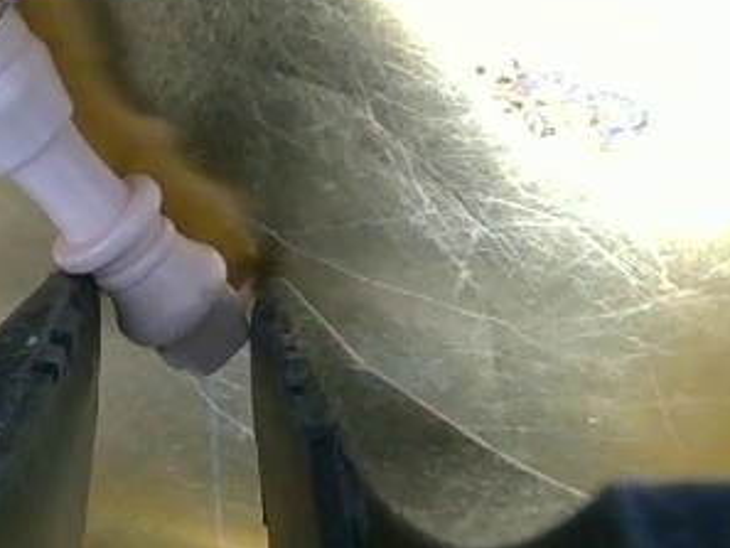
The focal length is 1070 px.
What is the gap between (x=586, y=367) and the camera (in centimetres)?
15.9

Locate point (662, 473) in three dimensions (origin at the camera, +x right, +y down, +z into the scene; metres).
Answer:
(0.043, 0.029, 0.171)

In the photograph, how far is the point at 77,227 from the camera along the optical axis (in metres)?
0.132

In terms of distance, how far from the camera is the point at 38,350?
0.352 ft

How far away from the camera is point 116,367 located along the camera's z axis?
0.514 feet

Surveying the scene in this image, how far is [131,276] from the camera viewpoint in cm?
13.5

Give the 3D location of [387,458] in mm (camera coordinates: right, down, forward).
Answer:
(1, 14, 85)

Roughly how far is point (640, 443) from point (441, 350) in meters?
0.034

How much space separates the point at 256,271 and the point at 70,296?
30 millimetres

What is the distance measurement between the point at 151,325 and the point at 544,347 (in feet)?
0.182

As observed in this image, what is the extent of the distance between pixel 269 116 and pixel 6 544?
73 mm

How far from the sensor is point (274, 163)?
0.456 ft

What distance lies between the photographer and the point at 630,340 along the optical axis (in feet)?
0.514

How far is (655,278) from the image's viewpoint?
151mm

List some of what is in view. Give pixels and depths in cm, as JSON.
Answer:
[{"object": "gold tray", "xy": [640, 136], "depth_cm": 13.9}]

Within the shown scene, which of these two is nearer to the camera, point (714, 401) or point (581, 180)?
point (581, 180)

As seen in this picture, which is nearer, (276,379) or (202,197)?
(276,379)

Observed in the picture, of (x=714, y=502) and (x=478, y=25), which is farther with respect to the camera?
(x=478, y=25)
